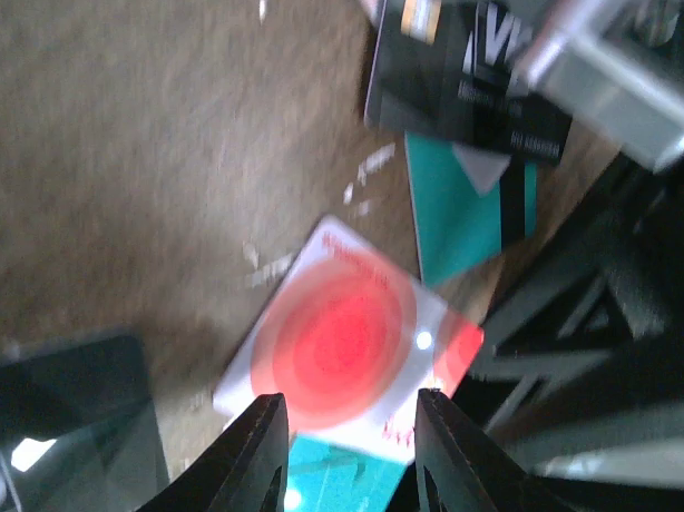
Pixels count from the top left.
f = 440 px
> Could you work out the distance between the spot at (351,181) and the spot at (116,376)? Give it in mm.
Somewhere around 69 mm.
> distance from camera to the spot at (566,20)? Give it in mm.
It's about 79 mm away.
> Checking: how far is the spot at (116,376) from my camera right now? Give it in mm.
Somewhere near 92 mm.
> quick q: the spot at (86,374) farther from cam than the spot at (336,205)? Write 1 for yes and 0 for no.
0
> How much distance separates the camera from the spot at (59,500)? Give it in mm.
Looks like 93 mm.
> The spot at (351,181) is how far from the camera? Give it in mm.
Around 110 mm.
